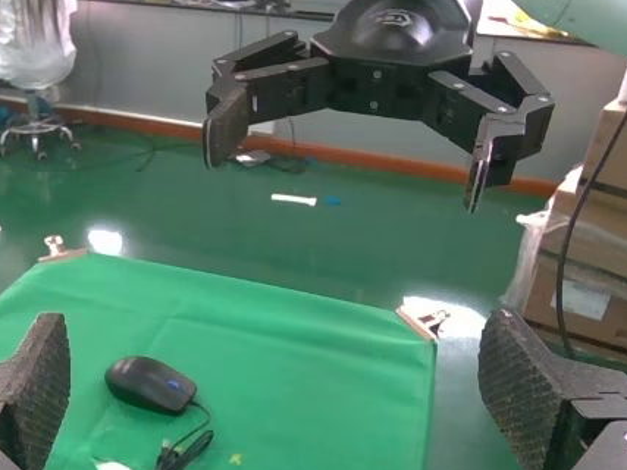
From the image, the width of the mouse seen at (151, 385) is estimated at 5.3 centimeters.
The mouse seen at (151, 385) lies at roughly 68.4 centimeters from the camera.
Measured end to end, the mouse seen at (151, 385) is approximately 9.9 centimeters.
